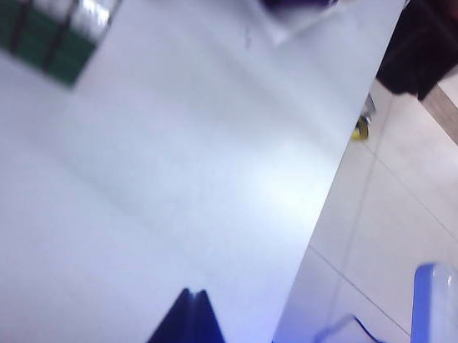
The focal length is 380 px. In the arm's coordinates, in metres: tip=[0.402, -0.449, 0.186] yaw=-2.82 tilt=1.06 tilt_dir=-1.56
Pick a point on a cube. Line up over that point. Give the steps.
Cube: at (47, 14)
Where the gripper would land: (82, 316)
Offset right in the picture ≈ -0.055 m
Offset up in the picture ≈ 0.131 m
Picture right, in the arm's axes = (cos(yaw), sin(yaw)) = (cos(-2.82), sin(-2.82)) = (-0.949, -0.316)
Picture up, in the arm's axes = (-sin(yaw), cos(yaw)) = (0.316, -0.949)
Move = offset right × picture right + offset up × picture up = -0.055 × (-0.949, -0.316) + 0.131 × (0.316, -0.949) = (0.094, -0.107) m
Target = tip + move = (0.402, -0.449) + (0.094, -0.107) = (0.496, -0.556) m
Distance to move = √(0.094² + (-0.107)²) = 0.142 m
Lined up before moving (within 0.02 m)? 0.142 ≥ 0.02, so no
